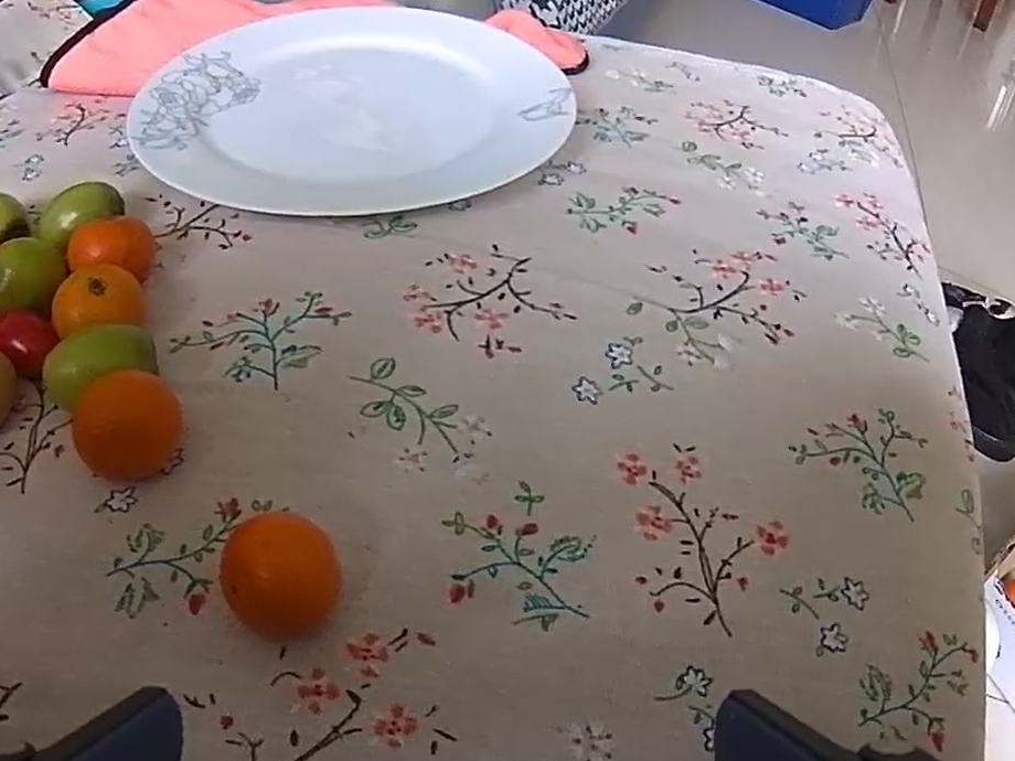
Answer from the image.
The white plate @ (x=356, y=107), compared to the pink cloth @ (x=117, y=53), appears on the right side in the image.
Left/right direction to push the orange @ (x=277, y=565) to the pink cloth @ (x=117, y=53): left.
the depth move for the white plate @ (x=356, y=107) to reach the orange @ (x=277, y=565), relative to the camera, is closer
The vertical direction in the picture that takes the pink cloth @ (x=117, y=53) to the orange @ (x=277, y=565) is down.
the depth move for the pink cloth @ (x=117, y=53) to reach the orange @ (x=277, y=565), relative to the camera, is closer
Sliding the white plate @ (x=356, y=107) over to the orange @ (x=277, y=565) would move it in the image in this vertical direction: down.
